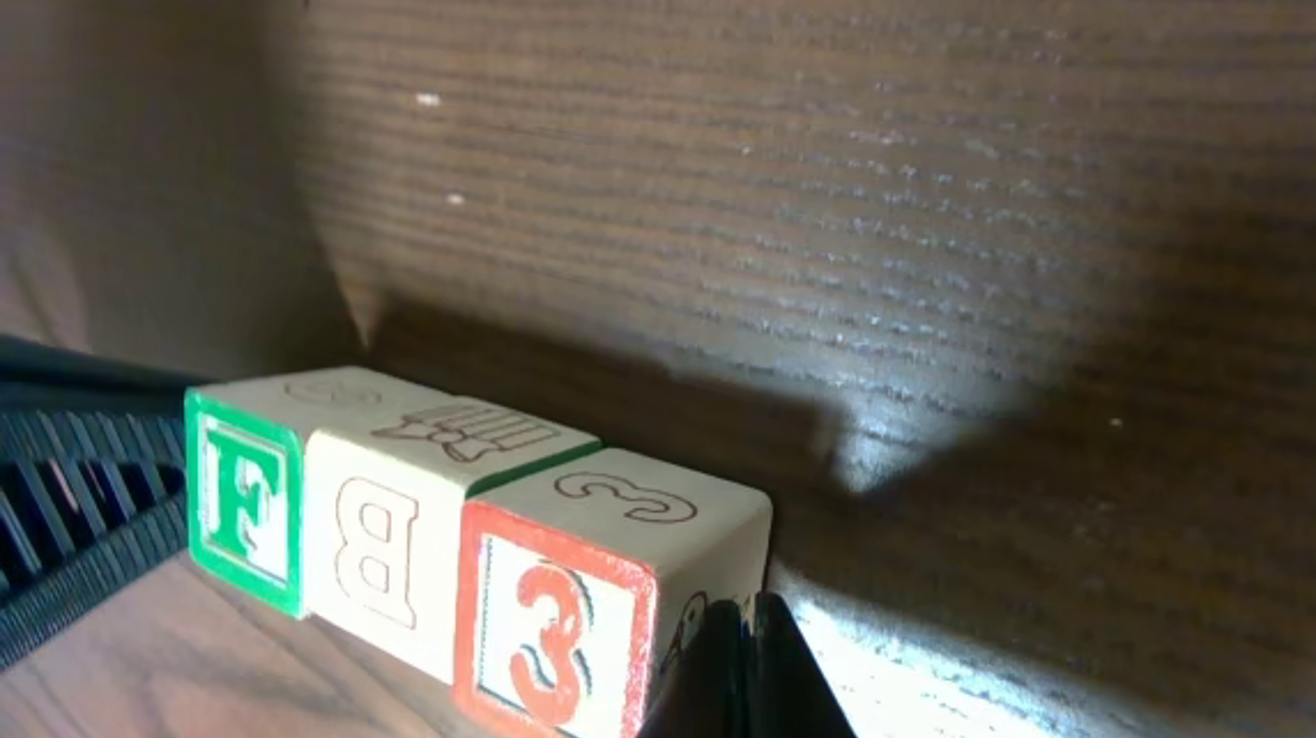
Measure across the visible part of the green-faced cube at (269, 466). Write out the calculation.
True size ≈ 3.7 cm
Edge pixels: (204, 566), (334, 368)
Size in the image = sqrt((334 - 204)^2 + (566 - 368)^2) = 237 px
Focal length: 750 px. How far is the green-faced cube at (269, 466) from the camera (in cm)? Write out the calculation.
Distance = focal length * true size / size in the image = 750 * 3.7 / 237 = 11.7 cm
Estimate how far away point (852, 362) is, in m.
0.099
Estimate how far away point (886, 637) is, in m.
0.102
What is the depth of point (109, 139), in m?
0.177
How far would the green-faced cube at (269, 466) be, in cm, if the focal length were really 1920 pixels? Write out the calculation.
Distance = focal length * true size / size in the image = 1920 * 3.7 / 237 = 30.0 cm
